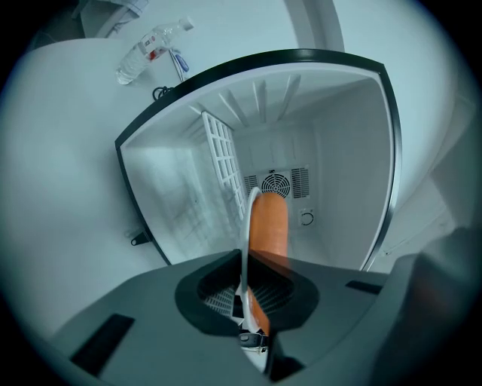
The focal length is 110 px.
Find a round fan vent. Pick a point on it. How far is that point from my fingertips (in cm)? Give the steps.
Where the fingertips would meet: at (249, 245), depth ≈ 11.0 cm
Round fan vent: at (275, 182), depth ≈ 32.0 cm
Ahead = object depth − fingertip depth = 32.0 − 11.0 = 21.0 cm
Right of the fingertips ≈ 8.9 cm
Down from the fingertips ≈ -8.4 cm
Distance = √(ahead² + right² + down²) = √(21.0² + 8.9² + (-8.4)²) = 24.3 cm
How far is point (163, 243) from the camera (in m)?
0.218
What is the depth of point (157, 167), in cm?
22.5
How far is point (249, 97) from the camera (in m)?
0.123
